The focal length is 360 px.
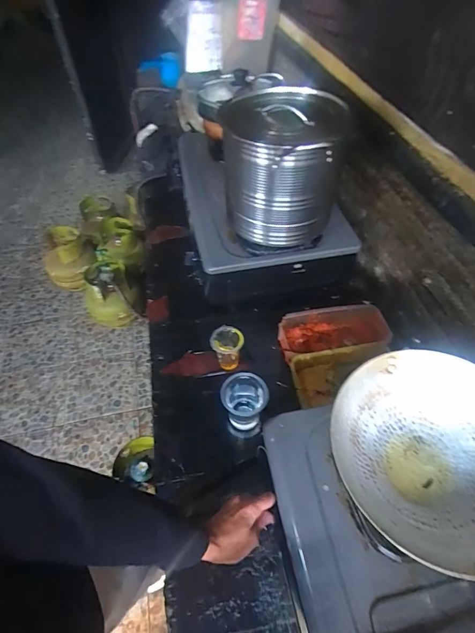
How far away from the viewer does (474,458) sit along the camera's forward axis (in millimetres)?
531

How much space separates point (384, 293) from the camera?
105.0 centimetres

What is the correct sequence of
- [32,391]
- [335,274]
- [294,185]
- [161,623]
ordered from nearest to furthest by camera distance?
[294,185]
[335,274]
[161,623]
[32,391]

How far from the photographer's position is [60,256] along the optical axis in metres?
1.777

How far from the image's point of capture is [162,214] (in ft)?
4.153

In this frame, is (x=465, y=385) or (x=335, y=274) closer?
(x=465, y=385)

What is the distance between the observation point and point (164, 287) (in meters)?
1.038

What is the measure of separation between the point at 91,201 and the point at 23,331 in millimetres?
762

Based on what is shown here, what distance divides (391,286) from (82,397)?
1.260m

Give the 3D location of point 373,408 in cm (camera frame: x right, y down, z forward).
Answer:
(21.7, 14.7, 57.4)

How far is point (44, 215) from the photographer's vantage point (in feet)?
7.344

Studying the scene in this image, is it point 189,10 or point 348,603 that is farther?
point 189,10

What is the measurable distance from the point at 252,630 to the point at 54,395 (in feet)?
4.069

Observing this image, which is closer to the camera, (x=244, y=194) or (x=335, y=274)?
(x=244, y=194)

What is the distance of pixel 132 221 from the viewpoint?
1855 millimetres

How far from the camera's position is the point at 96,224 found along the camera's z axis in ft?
6.167

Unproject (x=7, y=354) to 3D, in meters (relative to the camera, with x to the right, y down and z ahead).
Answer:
(-1.053, 0.173, 1.646)

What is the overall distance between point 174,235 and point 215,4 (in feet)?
3.478

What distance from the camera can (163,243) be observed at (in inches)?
44.91

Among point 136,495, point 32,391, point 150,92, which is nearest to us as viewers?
point 136,495

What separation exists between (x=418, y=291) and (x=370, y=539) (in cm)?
60.6

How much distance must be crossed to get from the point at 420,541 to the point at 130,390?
4.167ft

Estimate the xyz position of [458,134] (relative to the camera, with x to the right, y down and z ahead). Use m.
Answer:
(0.429, -0.355, 0.699)
